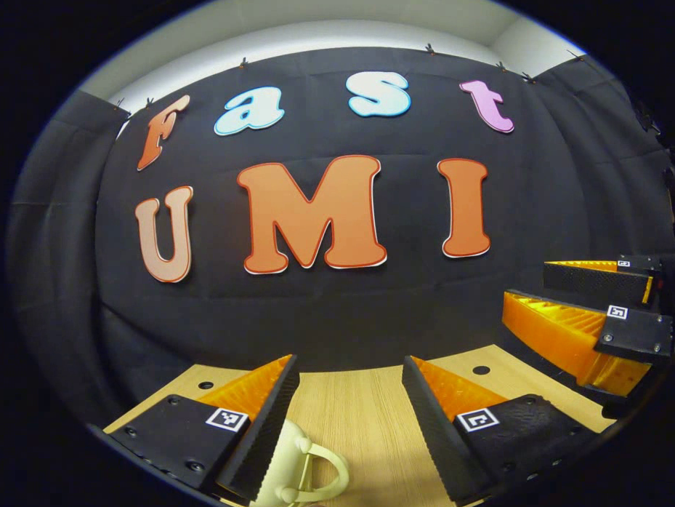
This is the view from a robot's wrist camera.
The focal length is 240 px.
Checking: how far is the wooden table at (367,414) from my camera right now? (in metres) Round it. I'd estimate 0.39 m.
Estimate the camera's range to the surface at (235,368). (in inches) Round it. Estimated at 25 in.
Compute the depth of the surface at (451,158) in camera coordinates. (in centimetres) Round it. Around 52 cm.
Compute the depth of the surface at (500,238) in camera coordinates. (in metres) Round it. Depth: 0.55 m.
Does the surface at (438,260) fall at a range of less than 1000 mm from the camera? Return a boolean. true
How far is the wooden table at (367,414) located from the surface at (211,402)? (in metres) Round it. Just about 0.47 m.
